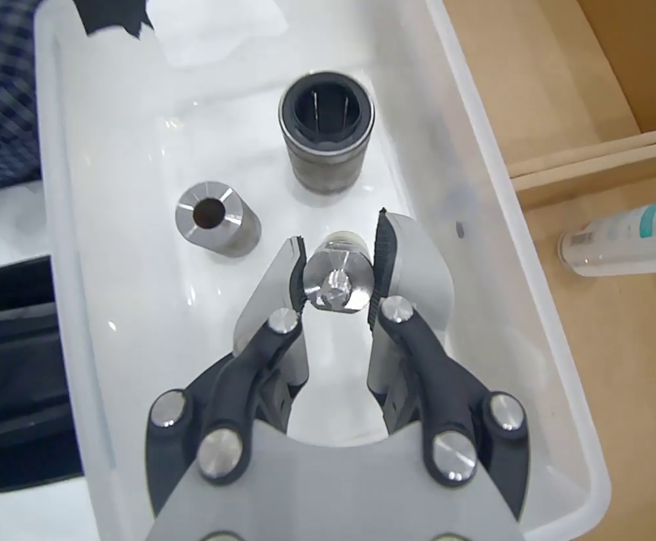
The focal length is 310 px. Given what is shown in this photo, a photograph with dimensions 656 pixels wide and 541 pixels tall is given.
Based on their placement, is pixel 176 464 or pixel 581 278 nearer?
pixel 176 464

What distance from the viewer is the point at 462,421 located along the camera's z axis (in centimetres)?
6.5

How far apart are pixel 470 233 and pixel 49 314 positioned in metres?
0.66

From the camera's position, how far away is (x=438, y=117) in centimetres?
15.7

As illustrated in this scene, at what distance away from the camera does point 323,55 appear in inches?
8.36

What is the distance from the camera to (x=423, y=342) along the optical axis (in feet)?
0.27

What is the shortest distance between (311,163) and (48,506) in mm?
589

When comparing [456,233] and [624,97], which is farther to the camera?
[624,97]

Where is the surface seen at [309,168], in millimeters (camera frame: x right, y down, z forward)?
(-13, -59, 180)

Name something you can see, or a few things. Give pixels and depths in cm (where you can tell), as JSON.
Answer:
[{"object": "black-lined sleeve", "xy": [325, 132]}, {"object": "small steel bushing", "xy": [218, 222], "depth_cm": 18.7}, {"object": "clear bin", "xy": [467, 122]}]

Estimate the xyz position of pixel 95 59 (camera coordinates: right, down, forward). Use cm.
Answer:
(-13.5, -12.0, 16.9)

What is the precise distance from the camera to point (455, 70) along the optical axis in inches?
5.21

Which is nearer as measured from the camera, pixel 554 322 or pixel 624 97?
pixel 554 322

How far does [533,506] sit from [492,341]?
73mm

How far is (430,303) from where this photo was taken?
101 mm

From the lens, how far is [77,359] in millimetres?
129

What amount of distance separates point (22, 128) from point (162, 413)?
467mm

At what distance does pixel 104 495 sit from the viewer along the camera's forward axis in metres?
0.12
